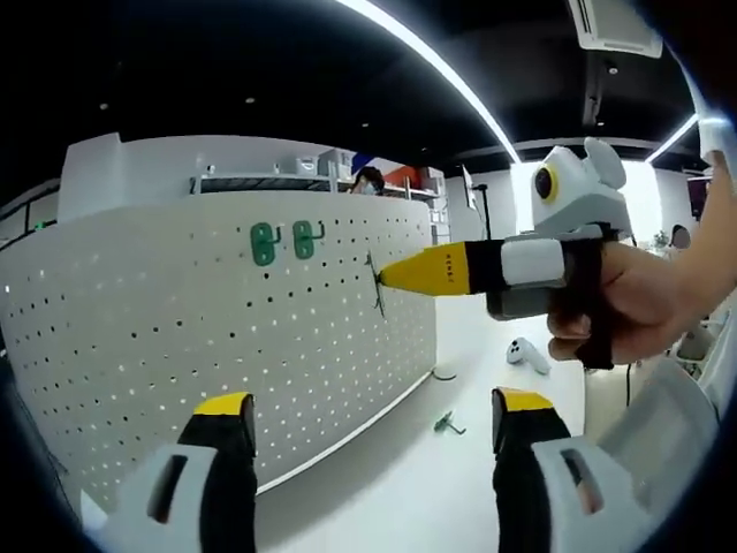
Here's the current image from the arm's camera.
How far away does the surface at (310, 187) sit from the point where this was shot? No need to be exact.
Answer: approximately 287 cm
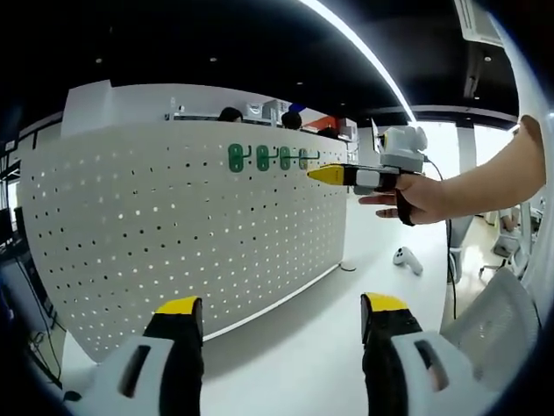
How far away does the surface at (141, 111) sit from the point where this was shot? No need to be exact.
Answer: approximately 181 cm
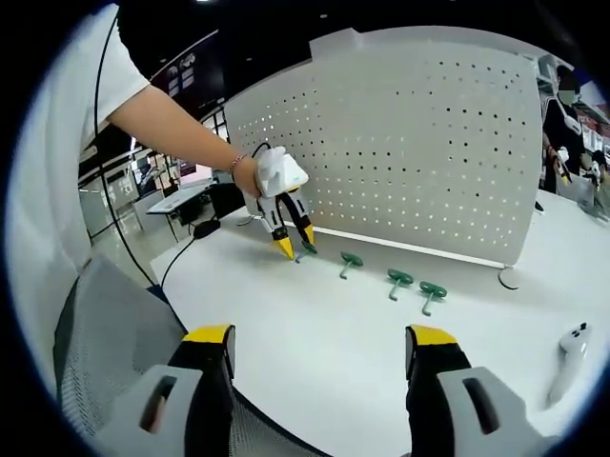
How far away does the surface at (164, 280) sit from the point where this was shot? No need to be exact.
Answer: approximately 38 cm
